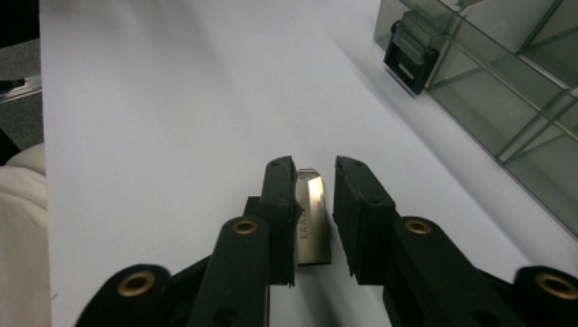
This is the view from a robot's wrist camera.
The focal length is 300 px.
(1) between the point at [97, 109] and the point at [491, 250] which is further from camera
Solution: point at [97, 109]
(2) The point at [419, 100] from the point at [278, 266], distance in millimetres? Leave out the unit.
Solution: 115
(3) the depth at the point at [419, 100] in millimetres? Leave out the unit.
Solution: 147
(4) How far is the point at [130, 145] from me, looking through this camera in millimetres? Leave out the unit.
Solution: 138
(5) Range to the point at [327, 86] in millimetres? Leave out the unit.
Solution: 154
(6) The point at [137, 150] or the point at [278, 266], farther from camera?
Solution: point at [137, 150]
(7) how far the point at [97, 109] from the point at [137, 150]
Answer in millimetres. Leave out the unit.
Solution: 38
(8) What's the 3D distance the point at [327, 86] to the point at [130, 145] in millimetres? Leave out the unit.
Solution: 101
